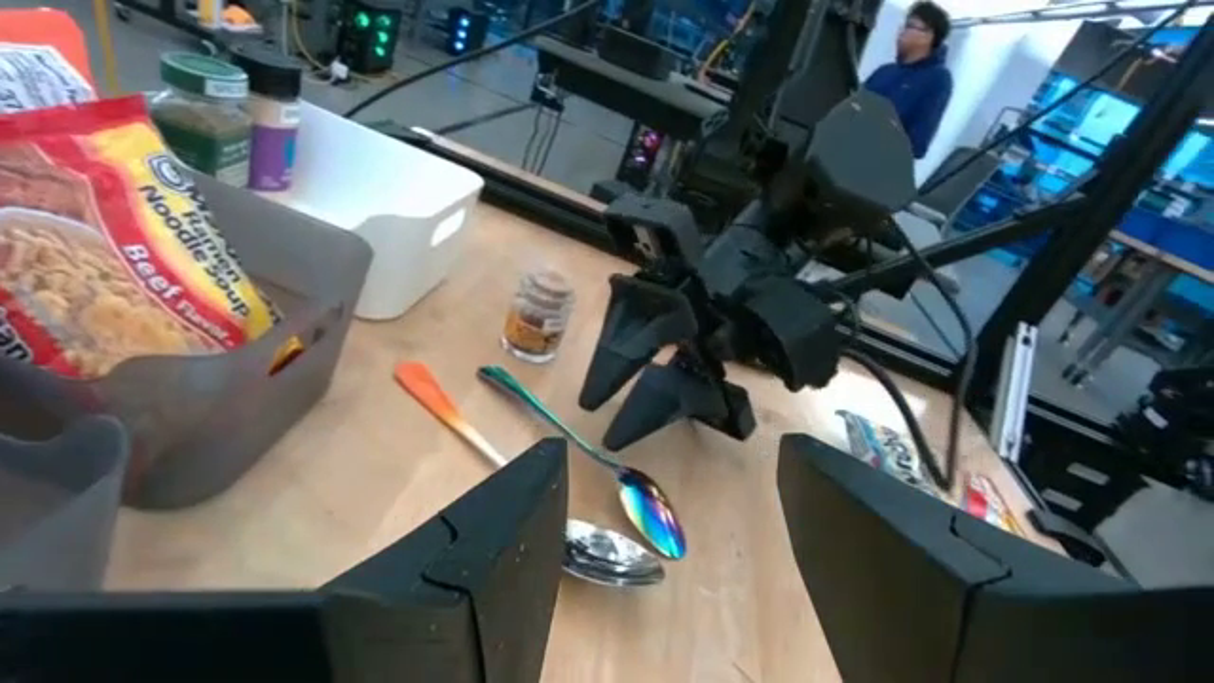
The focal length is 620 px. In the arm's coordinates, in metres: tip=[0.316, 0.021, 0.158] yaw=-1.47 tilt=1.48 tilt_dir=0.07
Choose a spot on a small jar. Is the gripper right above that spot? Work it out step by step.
Small jar: at (537, 315)
Going straight down, the gripper lands: below the picture
Offset right in the picture: about -0.025 m
Offset up in the picture: about 0.292 m
Picture right, in the arm's axes = (cos(yaw), sin(yaw)) = (cos(-1.47), sin(-1.47)) = (0.101, -0.995)
Picture up, in the arm's axes = (-sin(yaw), cos(yaw)) = (0.995, 0.101)
Move = offset right * picture right + offset up * picture up = -0.025 * (0.101, -0.995) + 0.292 * (0.995, 0.101) = (0.288, 0.054) m
New position = tip + move = (0.316, 0.021) + (0.288, 0.054) = (0.604, 0.075) m
Length of the move = sqrt(0.288^2 + 0.054^2) = 0.293 m
Lined up (within 0.02 m)? 0.293 >= 0.02, so no
